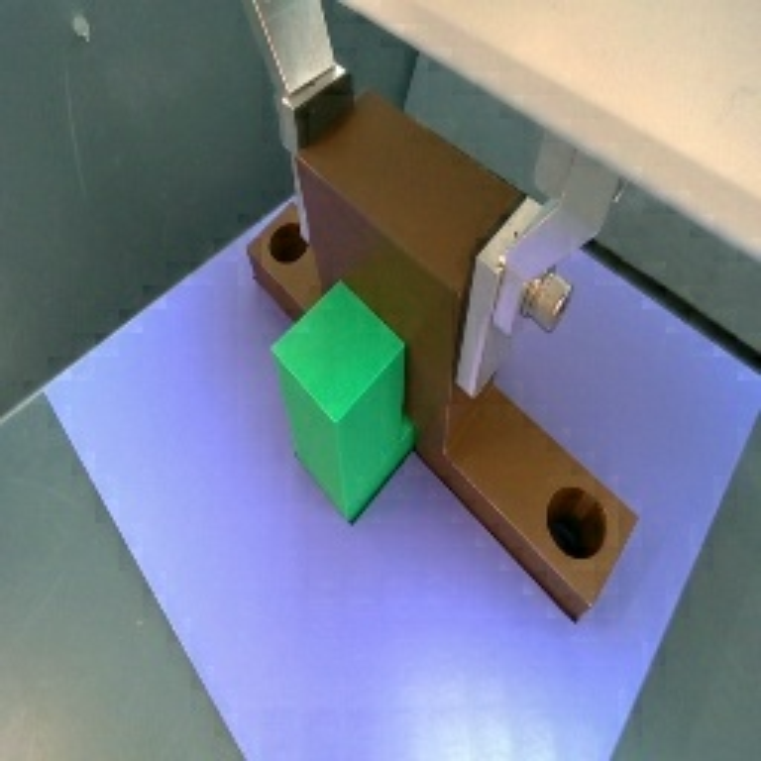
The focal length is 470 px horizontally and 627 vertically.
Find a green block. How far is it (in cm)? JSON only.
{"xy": [340, 381], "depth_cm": 14.0}
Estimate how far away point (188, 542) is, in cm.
17.1
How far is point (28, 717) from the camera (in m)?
0.191
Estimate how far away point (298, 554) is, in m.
0.169
